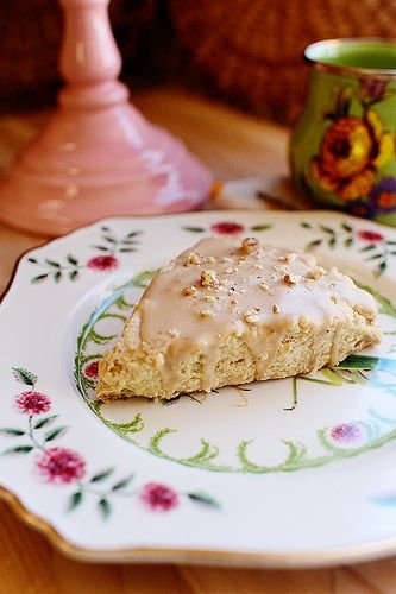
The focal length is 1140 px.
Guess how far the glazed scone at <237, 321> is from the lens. 42.3 cm
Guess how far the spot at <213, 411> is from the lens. 42.0 cm
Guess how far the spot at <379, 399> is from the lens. 42.5 cm
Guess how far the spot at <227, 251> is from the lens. 47.7 cm
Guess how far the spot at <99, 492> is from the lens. 37.1 cm
